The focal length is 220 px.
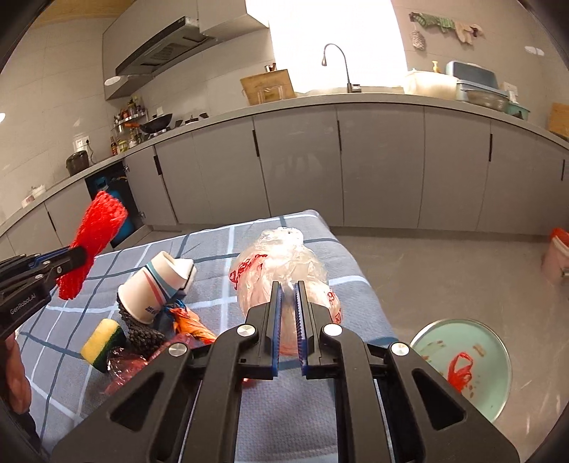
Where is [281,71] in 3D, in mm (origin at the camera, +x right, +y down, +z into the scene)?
(-25, -1084, 1172)

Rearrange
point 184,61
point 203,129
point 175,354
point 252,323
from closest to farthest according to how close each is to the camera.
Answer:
point 175,354 < point 252,323 < point 203,129 < point 184,61

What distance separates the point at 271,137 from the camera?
1.043m

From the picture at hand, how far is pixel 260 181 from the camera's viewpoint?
3.932 ft

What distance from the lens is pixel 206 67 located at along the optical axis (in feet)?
4.503

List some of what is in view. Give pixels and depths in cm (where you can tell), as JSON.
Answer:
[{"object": "tipped paper cup", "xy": [157, 285], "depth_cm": 23.3}, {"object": "reddish film wrapper", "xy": [123, 367]}, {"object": "red scrap", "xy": [461, 370]}, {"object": "pale green round bin", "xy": [494, 374]}, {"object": "orange wrapper", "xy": [192, 322], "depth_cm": 22.1}, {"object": "crumpled clear plastic bag", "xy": [281, 271]}]

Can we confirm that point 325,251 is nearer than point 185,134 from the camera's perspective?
Yes

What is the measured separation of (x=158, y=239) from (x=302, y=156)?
4.468 ft

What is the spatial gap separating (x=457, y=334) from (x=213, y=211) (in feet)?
4.667

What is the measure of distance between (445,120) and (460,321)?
928mm

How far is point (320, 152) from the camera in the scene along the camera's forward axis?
1014 millimetres

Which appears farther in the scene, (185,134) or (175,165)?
(175,165)

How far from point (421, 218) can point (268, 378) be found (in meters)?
1.211

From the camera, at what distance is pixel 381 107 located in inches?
31.59

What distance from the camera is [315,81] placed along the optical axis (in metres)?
1.257

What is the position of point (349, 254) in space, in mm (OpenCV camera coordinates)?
(102, 32, 339)

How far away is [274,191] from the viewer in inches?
47.49

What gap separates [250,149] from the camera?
3.654 feet
